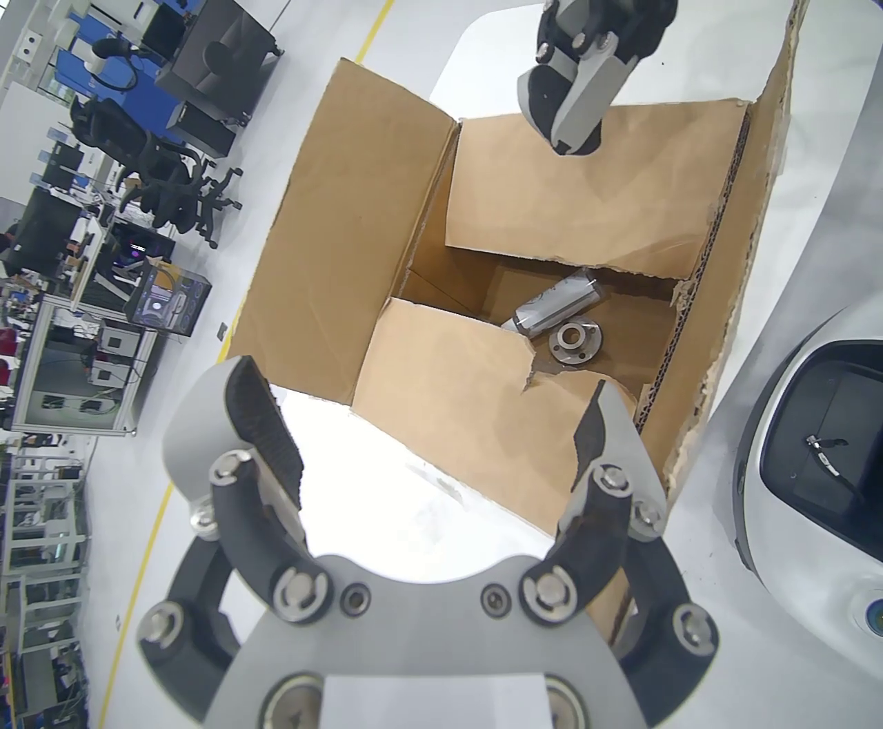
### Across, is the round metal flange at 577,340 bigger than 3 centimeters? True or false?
true

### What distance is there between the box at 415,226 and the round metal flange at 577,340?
Around 21.5 centimeters, point to point.

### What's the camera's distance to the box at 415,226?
The box at 415,226 sits about 31.3 centimeters away.

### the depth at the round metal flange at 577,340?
36.9 centimeters, roughly.

